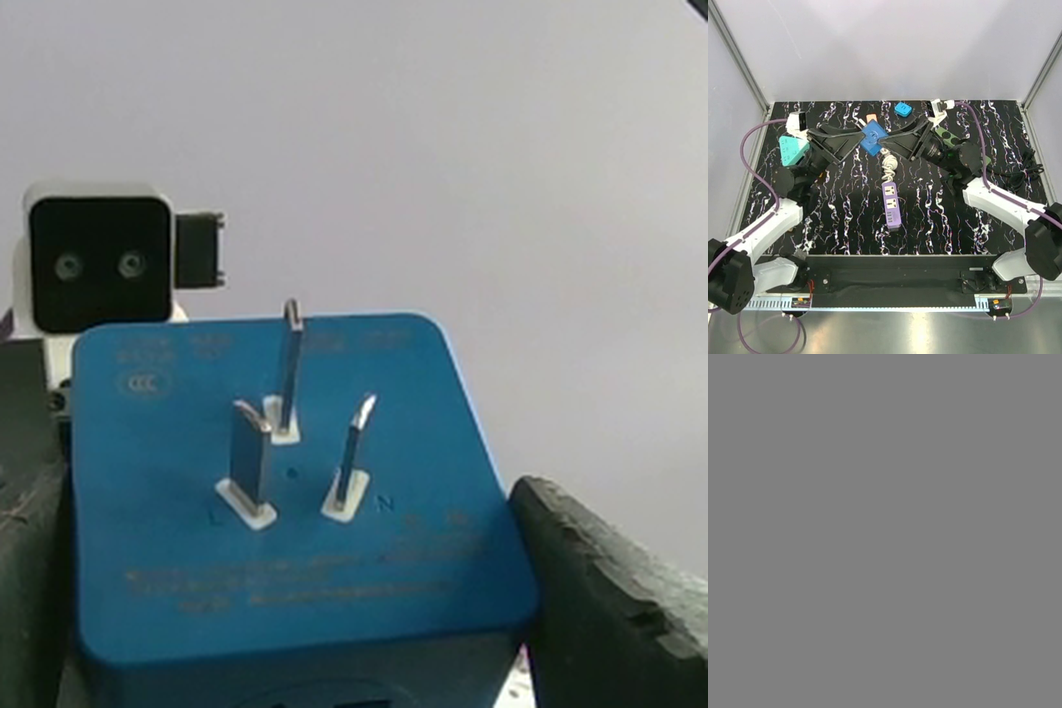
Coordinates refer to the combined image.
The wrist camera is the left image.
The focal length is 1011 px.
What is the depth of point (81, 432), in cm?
14.0
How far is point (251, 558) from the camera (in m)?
0.128
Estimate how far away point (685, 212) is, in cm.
88.0
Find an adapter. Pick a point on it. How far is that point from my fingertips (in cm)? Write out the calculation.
Where the fingertips would meet: pixel (303, 510), depth ~ 14.9 cm
Adapter: pixel (292, 554), depth ~ 13.0 cm
Forward = object depth - fingertip depth = 13.0 - 14.9 = -1.9 cm
Right of the fingertips ~ -0.1 cm
Down from the fingertips ~ 0.3 cm
Straight-line distance = sqrt(forward**2 + right**2 + down**2) = sqrt((-1.9)**2 + (-0.1)**2 + 0.3**2) = 1.9 cm
